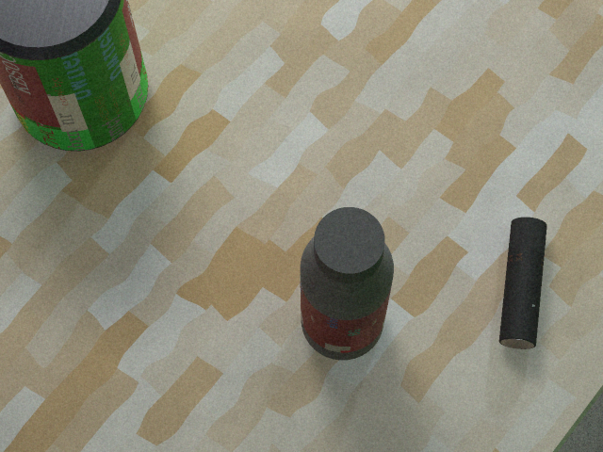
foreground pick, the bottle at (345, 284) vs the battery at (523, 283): the bottle
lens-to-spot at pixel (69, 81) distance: 601 mm
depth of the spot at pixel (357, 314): 563 mm
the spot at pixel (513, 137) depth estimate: 679 mm
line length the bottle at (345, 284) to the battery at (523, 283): 126 mm
